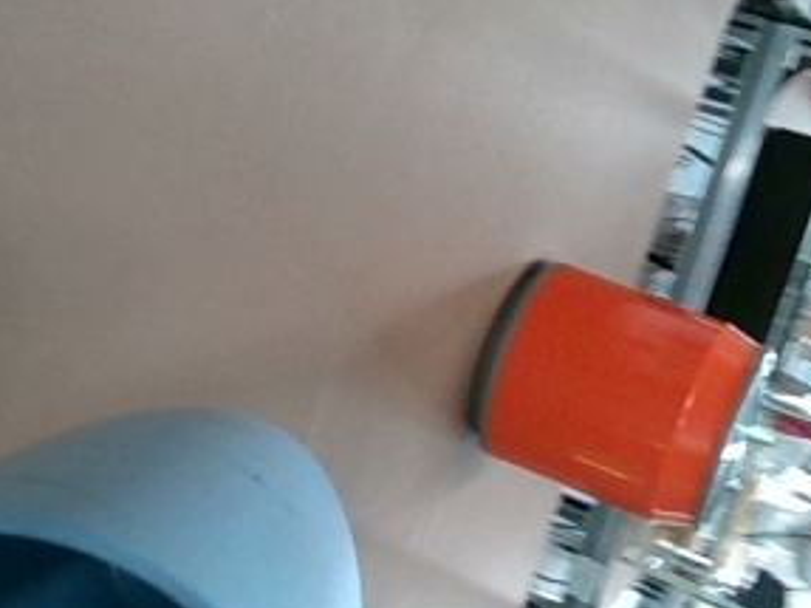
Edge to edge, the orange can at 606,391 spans 20.0 centimetres.
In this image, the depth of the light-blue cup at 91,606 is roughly 21.4 centimetres.
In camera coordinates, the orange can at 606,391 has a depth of 85.2 centimetres.
